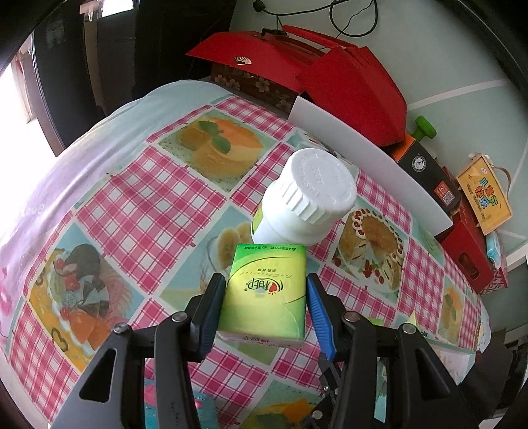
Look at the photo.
Which is nearer to the camera, would you say: the white board or the white bottle? white bottle
From this vantage point, how far off is the green tissue pack? I need it in inches. Round it. Leave out the unit. 4
narrower than 2.8 inches, the green tissue pack? (Y/N) Y
